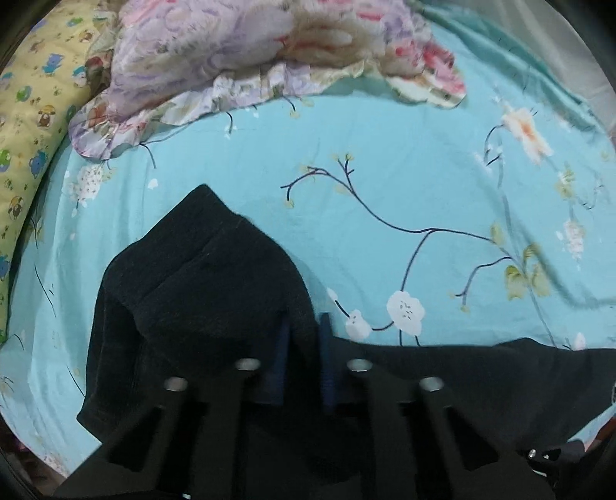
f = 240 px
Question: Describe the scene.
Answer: A dark piece of clothing lies bunched and partly spread out on a light blue fabric printed with branches and flowers. Pink floral fabric with a ruffled edge is at the top, and a yellow patterned fabric is at the left. Dark gripper fingers reach in from the bottom of the view.

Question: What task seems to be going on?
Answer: Handling clothing, possibly folding it.

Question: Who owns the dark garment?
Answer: Can't tell from the photo.

Question: I'm trying to figure out if the surface at 312,425 or the bed sheet located at 385,192 is closer to the camera. Which?
Answer: The surface at 312,425.

